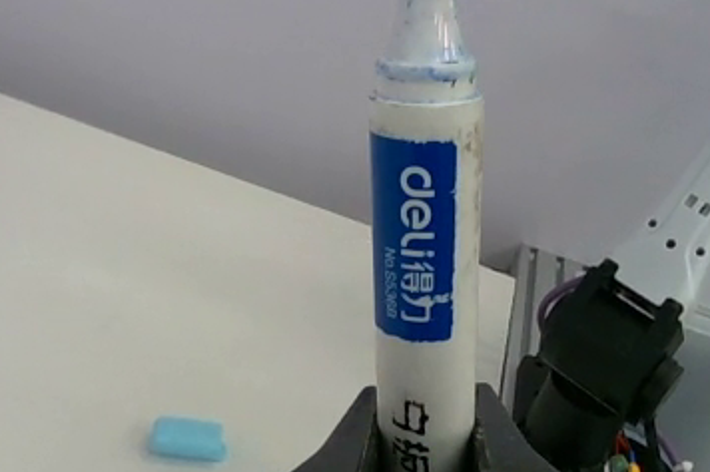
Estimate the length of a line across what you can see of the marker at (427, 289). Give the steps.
True span ≈ 1.4 cm
Edges: (375, 289), (475, 289)
Apparent span = 475 − 375 = 100 px
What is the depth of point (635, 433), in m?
0.624
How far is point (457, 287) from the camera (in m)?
0.107
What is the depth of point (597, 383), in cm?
49.0
